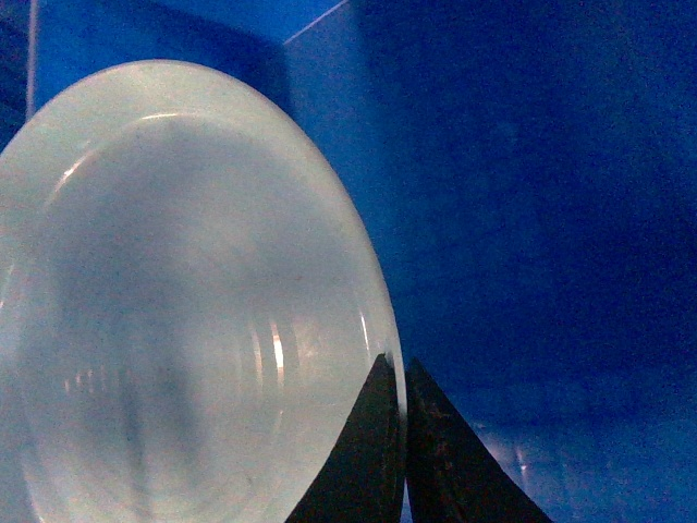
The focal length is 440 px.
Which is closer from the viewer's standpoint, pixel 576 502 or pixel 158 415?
pixel 158 415

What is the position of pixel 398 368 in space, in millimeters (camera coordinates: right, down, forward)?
(8, 20, 88)

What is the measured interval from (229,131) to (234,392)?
76mm

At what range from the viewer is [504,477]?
6.7cm

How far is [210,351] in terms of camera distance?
0.135m

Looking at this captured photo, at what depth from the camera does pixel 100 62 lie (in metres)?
0.303

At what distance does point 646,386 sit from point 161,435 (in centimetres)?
22.3

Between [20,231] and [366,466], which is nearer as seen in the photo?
[366,466]

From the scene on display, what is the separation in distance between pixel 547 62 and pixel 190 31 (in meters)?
0.276

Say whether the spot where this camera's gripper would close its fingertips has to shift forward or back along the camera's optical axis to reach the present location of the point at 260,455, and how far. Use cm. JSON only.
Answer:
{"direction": "forward", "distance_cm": 2.3}

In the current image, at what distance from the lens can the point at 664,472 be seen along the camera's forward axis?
8.38 inches

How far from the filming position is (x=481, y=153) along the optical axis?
0.917 feet

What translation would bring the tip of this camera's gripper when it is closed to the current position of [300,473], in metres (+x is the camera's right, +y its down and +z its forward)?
(-0.024, 0.031, 0.016)

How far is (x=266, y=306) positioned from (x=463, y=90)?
0.766 feet

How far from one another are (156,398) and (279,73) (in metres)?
0.322

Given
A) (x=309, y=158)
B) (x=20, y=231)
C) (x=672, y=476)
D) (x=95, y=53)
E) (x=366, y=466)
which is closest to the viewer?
(x=366, y=466)

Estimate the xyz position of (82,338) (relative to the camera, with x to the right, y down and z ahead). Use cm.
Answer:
(-9.8, 2.3, 15.4)

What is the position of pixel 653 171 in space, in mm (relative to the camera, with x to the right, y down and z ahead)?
(154, -52, 223)

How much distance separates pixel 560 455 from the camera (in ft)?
0.773

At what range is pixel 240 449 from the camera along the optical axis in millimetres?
127

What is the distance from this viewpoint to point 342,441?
0.072 meters

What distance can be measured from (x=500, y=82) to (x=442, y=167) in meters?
0.064

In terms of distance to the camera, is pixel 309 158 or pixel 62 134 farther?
pixel 62 134

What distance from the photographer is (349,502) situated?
6.2 cm

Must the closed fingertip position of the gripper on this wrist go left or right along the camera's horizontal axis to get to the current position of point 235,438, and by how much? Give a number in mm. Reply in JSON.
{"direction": "left", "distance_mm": 45}

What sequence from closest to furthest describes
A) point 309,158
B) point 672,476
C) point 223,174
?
point 309,158
point 223,174
point 672,476

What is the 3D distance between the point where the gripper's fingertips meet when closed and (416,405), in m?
0.021
